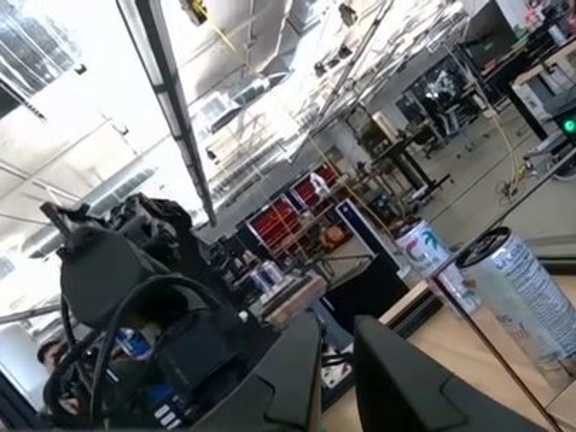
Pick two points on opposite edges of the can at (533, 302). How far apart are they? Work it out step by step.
Physical size ≈ 5.5 cm
Endpoints: (504, 327), (557, 284)
Size in the image = √((557 - 504)² + (327 - 284)²) = 68 px
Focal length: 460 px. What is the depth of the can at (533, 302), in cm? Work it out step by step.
Distance = focal length · physical size / size in the image = 460 · 5.5 / 68 = 37.2 cm
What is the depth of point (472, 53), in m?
3.964
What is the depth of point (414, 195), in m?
4.524
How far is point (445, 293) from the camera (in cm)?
67.7
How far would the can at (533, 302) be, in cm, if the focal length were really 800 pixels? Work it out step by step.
Distance = focal length · physical size / size in the image = 800 · 5.5 / 68 = 64.7 cm
